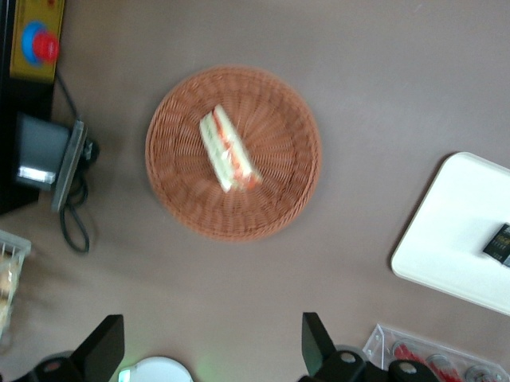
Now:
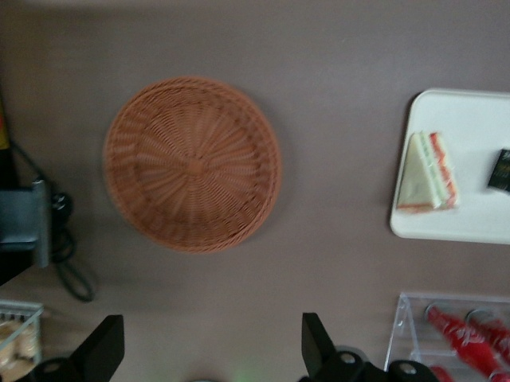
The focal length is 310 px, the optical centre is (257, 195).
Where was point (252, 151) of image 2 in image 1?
[291, 157]
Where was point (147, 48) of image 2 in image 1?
[225, 29]
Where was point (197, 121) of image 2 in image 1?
[250, 113]
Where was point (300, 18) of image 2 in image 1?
[375, 51]
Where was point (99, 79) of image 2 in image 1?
[167, 42]
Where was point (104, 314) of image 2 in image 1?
[92, 270]
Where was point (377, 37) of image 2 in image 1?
[435, 91]
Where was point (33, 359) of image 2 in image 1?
[8, 296]
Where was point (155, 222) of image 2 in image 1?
[179, 196]
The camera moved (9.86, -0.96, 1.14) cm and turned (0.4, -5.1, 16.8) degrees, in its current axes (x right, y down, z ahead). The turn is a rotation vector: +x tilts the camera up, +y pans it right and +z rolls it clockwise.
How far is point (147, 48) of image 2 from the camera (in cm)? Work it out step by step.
Match in image 1: (225, 29)
Lens distortion: small
Corrected for the turn = (225, 29) rotated by (-0.4, 5.1, -16.8) degrees = (207, 46)
Disparity in x = 207 - 147 = 60 px
Pixels from centre = 207 - 257 = -50 px
Depth = (focal length × move right - pixels from centre × move ahead) / disparity = (310 × 9.86 - (-50) × 1.14) / 60 = (3056.6 - (-57)) / 60 = 3113.6 / 60 = 51.9 cm
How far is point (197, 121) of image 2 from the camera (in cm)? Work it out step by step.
Match in image 1: (250, 113)
Lens distortion: small
Corrected for the turn = (250, 113) rotated by (-0.4, 5.1, -16.8) degrees = (254, 117)
Disparity in x = 254 - 197 = 57 px
Pixels from centre = 254 - 257 = -3 px
Depth = (focal length × move right - pixels from centre × move ahead) / disparity = (310 × 9.86 - (-3) × 1.14) / 57 = (3056.6 - (-3.42)) / 57 = 3060.02 / 57 = 53.7 cm
